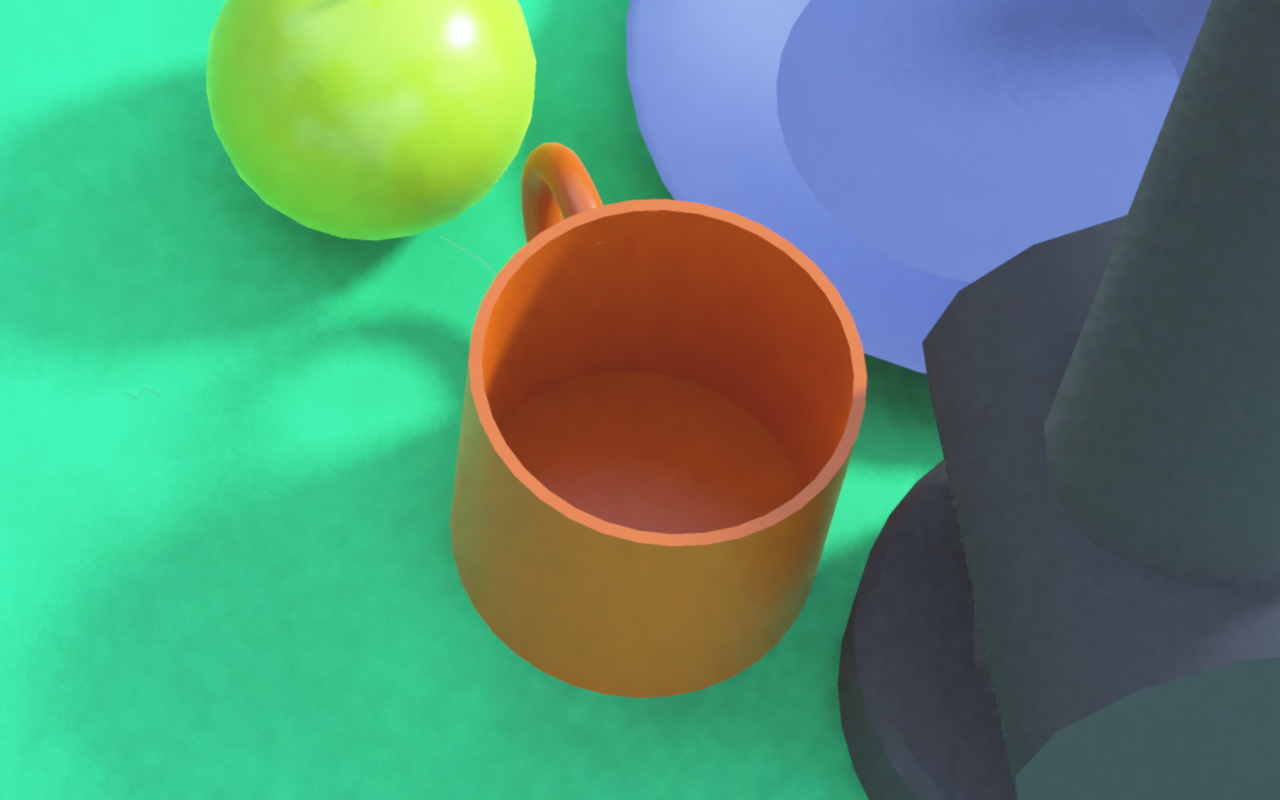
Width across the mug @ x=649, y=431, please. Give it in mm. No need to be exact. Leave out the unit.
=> 89
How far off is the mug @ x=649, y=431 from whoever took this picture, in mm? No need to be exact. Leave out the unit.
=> 948
